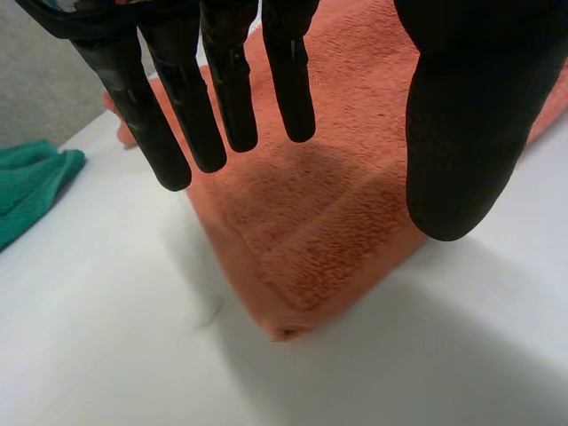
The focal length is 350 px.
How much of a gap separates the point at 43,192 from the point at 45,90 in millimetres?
301

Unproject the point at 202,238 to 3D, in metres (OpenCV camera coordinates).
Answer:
(-0.045, 0.012, 0.192)

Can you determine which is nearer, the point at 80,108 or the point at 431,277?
the point at 431,277

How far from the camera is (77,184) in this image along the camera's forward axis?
0.365 meters

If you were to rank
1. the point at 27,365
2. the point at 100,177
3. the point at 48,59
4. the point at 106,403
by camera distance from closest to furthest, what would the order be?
the point at 106,403 → the point at 27,365 → the point at 100,177 → the point at 48,59

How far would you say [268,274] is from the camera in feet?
0.465

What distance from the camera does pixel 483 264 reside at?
0.113 meters

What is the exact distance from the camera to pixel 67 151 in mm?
382

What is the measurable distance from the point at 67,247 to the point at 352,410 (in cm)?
25.4

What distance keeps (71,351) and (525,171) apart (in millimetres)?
225

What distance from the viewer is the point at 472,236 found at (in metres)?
0.121

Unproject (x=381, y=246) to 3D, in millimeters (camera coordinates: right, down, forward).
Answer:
(36, 11, 129)

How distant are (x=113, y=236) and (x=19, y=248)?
14.1 cm

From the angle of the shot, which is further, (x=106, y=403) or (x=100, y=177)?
(x=100, y=177)

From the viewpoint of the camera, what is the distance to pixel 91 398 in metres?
0.151

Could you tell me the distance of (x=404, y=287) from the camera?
0.120 m

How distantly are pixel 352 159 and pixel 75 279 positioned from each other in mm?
194

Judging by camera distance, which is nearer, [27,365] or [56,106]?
[27,365]

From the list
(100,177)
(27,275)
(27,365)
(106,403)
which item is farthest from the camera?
(100,177)

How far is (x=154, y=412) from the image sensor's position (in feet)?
0.433

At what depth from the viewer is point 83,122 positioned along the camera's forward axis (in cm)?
59.0

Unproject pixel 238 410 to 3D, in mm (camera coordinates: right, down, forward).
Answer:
(-16, 66, 118)
